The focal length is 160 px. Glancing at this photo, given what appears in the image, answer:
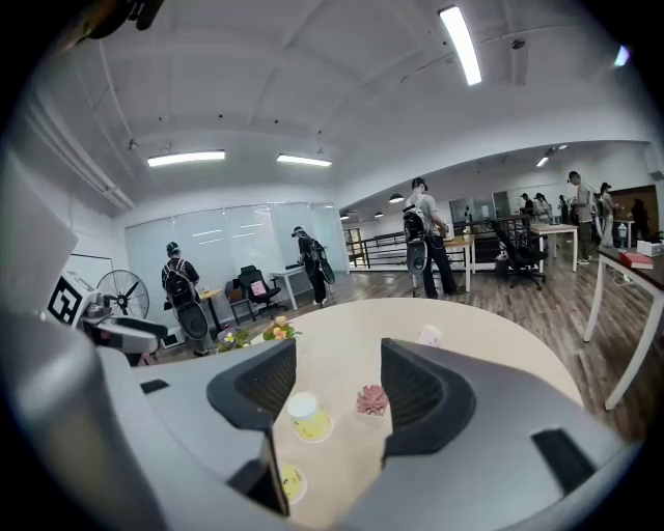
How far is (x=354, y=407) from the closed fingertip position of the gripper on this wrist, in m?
0.285

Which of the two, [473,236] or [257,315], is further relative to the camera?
[257,315]

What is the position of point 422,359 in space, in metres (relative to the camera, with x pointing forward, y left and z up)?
(0.062, -0.040, -0.045)

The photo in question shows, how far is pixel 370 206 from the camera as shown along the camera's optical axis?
16.798 feet

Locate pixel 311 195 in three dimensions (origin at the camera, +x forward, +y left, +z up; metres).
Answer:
(4.122, 0.712, 1.894)

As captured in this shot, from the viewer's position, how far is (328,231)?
4491 millimetres

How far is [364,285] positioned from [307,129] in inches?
144.15

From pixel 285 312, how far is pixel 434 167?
4055 mm

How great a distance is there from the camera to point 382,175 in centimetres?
340.2

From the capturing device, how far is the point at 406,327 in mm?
496

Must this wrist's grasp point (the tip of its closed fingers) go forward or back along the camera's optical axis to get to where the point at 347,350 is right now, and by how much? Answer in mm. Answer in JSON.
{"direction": "forward", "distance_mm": 344}

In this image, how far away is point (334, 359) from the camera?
41.7 centimetres

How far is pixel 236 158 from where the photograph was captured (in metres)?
2.700

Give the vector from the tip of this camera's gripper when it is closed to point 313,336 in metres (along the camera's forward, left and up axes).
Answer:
(0.453, 0.082, -0.223)

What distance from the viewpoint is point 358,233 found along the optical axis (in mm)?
5060

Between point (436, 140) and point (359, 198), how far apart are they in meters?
2.317

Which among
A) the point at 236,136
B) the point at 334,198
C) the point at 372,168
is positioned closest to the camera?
the point at 236,136

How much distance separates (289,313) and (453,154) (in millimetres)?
4283

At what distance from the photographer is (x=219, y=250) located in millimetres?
2764

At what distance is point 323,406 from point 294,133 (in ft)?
13.406

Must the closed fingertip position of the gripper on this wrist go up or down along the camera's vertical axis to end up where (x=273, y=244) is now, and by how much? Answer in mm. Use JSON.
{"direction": "up", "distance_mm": 507}

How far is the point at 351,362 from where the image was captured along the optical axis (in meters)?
0.391

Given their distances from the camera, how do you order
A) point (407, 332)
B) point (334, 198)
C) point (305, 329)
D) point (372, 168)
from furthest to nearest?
point (334, 198)
point (372, 168)
point (305, 329)
point (407, 332)

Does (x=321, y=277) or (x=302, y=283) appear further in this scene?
(x=302, y=283)

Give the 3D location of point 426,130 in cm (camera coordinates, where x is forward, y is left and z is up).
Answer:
(228.7, -176.7, 264.3)

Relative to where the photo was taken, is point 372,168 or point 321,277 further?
point 372,168

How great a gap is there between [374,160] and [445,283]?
3.209 m
